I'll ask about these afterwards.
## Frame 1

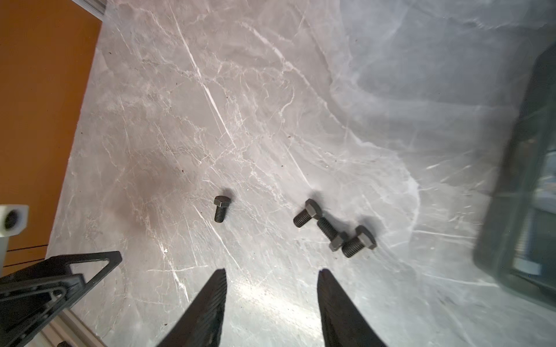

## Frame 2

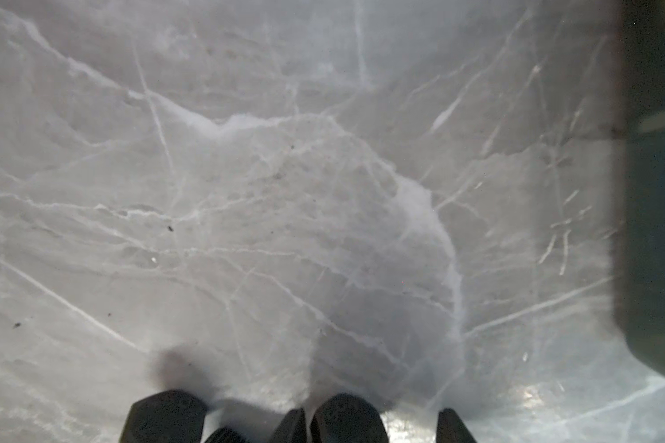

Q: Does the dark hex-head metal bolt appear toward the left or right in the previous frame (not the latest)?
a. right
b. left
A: a
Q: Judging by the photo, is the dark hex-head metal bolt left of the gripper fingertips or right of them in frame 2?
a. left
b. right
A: a
